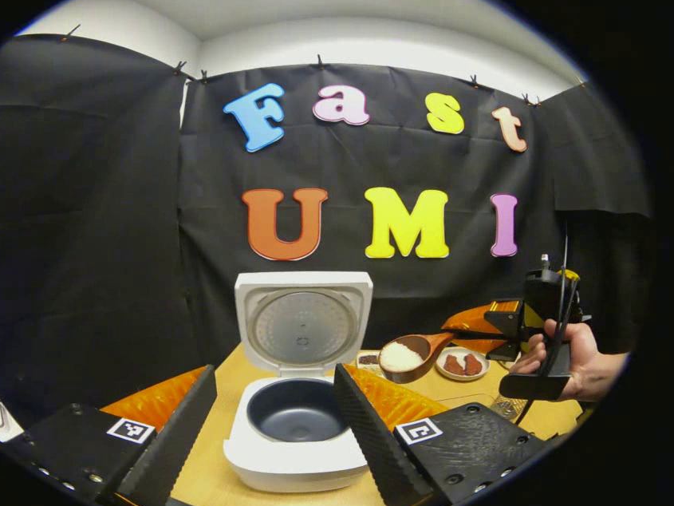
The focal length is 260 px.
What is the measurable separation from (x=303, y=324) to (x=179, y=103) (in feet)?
3.578

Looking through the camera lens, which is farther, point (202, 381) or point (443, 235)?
point (443, 235)

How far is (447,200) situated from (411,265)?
325 millimetres

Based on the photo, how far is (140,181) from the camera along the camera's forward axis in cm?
63.9

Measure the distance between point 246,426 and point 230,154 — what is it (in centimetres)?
97.8

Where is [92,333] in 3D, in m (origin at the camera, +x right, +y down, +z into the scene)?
(-0.696, 0.272, 0.446)

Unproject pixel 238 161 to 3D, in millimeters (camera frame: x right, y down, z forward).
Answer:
(-359, -403, 864)

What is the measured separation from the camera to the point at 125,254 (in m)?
0.596

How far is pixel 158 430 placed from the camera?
0.180ft

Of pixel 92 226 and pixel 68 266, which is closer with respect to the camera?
pixel 68 266

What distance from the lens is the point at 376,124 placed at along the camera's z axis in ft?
2.876

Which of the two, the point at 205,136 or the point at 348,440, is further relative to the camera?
the point at 205,136

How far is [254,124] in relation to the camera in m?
0.847

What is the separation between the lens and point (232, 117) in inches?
32.85

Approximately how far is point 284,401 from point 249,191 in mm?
788

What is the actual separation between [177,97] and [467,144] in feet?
4.043

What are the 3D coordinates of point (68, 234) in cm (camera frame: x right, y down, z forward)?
(-70.6, -6.7, 39.3)

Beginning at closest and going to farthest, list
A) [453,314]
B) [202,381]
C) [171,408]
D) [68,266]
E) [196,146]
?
[171,408]
[202,381]
[68,266]
[196,146]
[453,314]

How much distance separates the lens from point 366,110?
34.09 inches

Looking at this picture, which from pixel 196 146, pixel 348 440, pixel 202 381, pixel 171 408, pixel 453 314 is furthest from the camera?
pixel 453 314

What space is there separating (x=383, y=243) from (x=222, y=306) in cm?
67.9

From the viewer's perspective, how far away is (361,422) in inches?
3.66

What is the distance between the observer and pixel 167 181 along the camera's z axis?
0.755 metres
